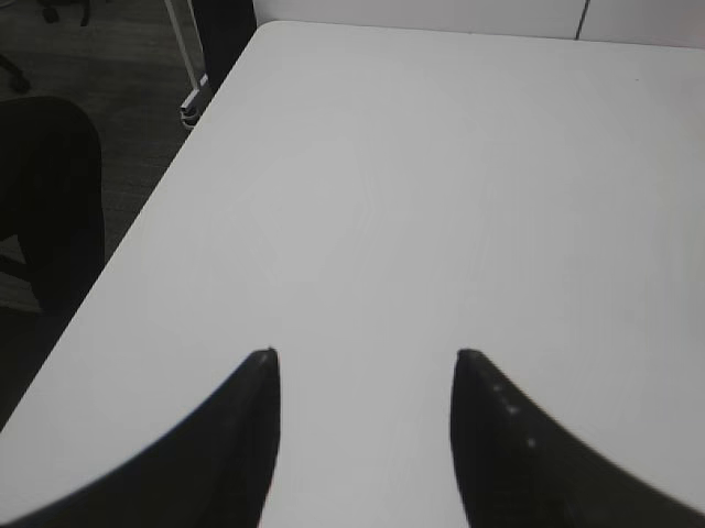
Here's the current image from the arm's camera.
- What is the distance between the camera and the spot at pixel (636, 165), in inches? Return JSON.
- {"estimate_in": 19.3}
- Which of these is closer to the viewer: the spot at pixel (80, 376) or the spot at pixel (111, 163)? Return JSON.
- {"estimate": "spot at pixel (80, 376)"}
- Give me the depth of the spot at pixel (660, 344). Give it in inches. Return JSON.
- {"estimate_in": 15.0}
